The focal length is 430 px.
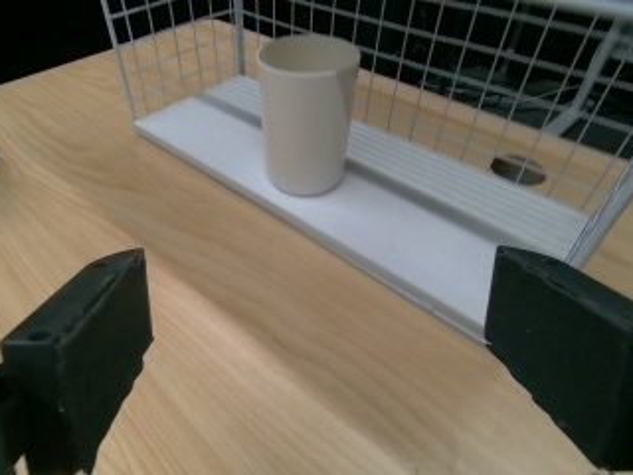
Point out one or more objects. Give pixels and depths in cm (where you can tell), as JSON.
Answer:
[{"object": "wire rack", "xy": [455, 149]}, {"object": "cup", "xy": [307, 113], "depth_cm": 29.3}]

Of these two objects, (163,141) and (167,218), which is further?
(163,141)

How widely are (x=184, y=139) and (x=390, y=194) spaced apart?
0.202 meters

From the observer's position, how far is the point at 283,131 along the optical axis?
1.013 feet

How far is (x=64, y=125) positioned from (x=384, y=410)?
424 mm

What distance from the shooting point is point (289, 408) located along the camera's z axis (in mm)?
239

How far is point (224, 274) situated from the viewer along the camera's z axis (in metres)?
0.304

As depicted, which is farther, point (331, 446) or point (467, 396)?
point (467, 396)

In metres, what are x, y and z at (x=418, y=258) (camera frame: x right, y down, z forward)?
(0.070, 0.015, 0.308)

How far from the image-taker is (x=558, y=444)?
237 millimetres

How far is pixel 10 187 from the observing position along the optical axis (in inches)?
14.27

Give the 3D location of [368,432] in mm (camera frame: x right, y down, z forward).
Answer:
(28, 105, 233)

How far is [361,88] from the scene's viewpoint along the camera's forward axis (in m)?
0.519

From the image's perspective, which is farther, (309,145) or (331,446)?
(309,145)

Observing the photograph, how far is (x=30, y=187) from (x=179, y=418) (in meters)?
0.268

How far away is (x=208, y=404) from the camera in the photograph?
23.7cm

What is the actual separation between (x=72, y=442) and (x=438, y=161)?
1.231ft

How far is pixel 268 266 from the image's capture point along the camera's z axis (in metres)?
0.312
